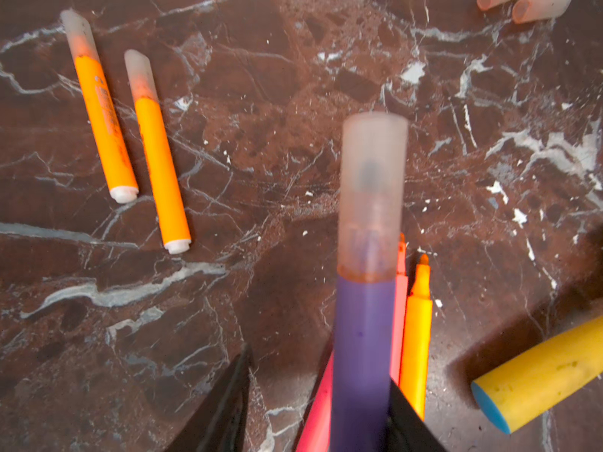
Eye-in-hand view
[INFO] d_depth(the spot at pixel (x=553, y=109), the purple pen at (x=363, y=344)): 5.1 in
